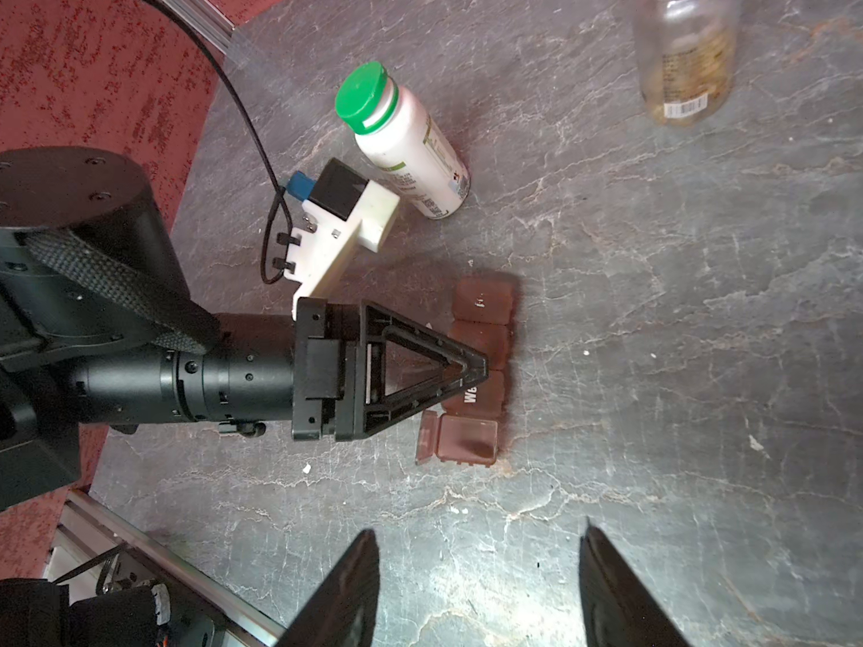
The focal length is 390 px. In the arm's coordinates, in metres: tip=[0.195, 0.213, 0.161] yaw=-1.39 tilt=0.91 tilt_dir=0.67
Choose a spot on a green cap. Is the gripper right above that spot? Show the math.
Green cap: pixel (363, 87)
Going straight down, the gripper lands at: (606, 501)
Offset right in the image ≈ -0.097 m
Offset up in the image ≈ 0.227 m
Image right, in the arm's axes = (cos(yaw), sin(yaw)) = (cos(-1.39), sin(-1.39)) = (0.180, -0.984)
Image up, in the arm's axes = (-sin(yaw), cos(yaw)) = (0.984, 0.180)
Move = offset right × image right + offset up × image up = -0.097 × (0.180, -0.984) + 0.227 × (0.984, 0.180) = (0.206, 0.136) m
Target = tip + move = (0.195, 0.213) + (0.206, 0.136) = (0.401, 0.349) m
Length of the move = √(0.206² + 0.136²) = 0.247 m
Lined up (within 0.02 m)? 0.247 ≥ 0.02, so no
